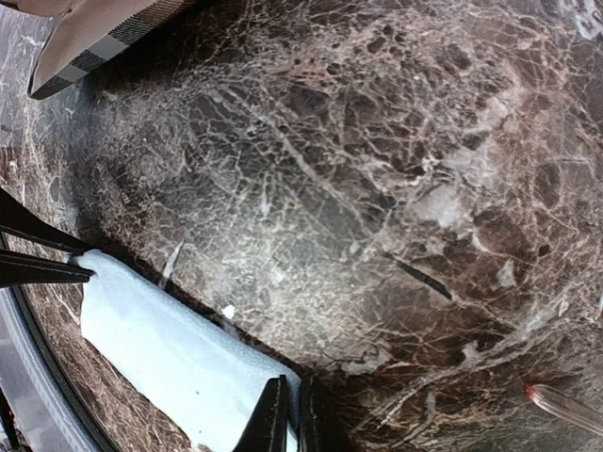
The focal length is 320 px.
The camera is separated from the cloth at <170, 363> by 12.5 cm.
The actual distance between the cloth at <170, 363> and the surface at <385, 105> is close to 12.8 cm.
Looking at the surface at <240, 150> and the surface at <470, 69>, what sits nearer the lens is the surface at <470, 69>.
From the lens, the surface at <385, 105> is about 7.9 cm away.
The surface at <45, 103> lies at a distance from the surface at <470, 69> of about 25.3 cm.
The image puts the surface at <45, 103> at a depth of 17.4 cm.
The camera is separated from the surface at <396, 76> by 7.6 cm.
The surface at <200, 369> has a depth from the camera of 11.6 cm.
